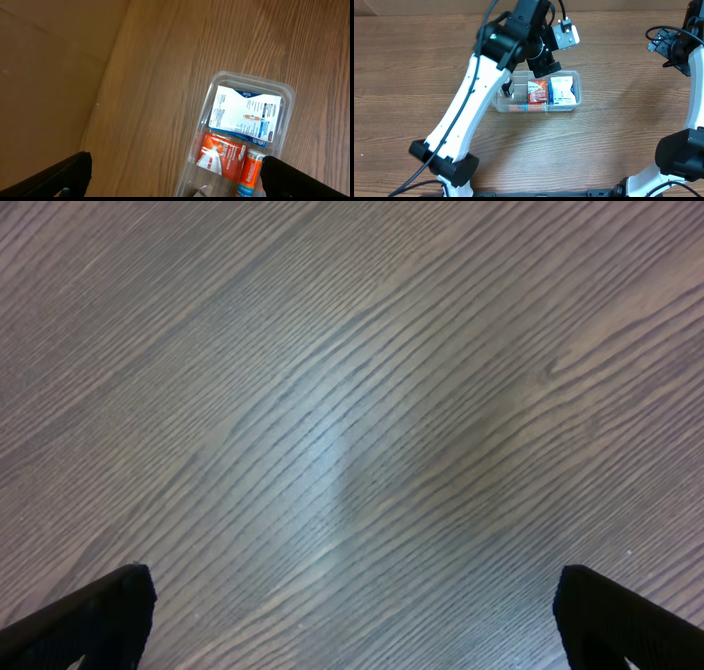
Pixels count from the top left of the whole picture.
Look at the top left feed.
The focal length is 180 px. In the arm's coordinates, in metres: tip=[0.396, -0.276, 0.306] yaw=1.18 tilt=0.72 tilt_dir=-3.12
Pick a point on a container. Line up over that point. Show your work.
Container: at (249, 78)
Spot straight below the gripper: (221, 141)
Offset right in the image ≈ 0.061 m
Offset up in the image ≈ 0.135 m
Image right, in the arm's axes = (cos(yaw), sin(yaw)) = (cos(1.18), sin(1.18)) = (0.381, 0.925)
Image up, in the arm's axes = (-sin(yaw), cos(yaw)) = (-0.925, 0.381)
Move = offset right × image right + offset up × image up = 0.061 × (0.381, 0.925) + 0.135 × (-0.925, 0.381) = (-0.102, 0.108) m
New position = tip + move = (0.396, -0.276) + (-0.102, 0.108) = (0.294, -0.168) m
Length of the move = √((-0.102)² + 0.108²) = 0.149 m
Already lined up (within 0.02 m)? 0.149 ≥ 0.02, so no
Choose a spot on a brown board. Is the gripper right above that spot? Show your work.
Brown board: at (44, 82)
Spot straight below the gripper: (221, 141)
Offset right in the image ≈ -0.357 m
Offset up in the image ≈ 0.120 m
Image right, in the arm's axes = (cos(yaw), sin(yaw)) = (cos(1.18), sin(1.18)) = (0.381, 0.925)
Image up, in the arm's axes = (-sin(yaw), cos(yaw)) = (-0.925, 0.381)
Move = offset right × image right + offset up × image up = -0.357 × (0.381, 0.925) + 0.120 × (-0.925, 0.381) = (-0.247, -0.285) m
New position = tip + move = (0.396, -0.276) + (-0.247, -0.285) = (0.149, -0.561) m
Length of the move = √((-0.247)² + (-0.285)²) = 0.377 m
Lined up (within 0.02 m)? 0.377 ≥ 0.02, so no
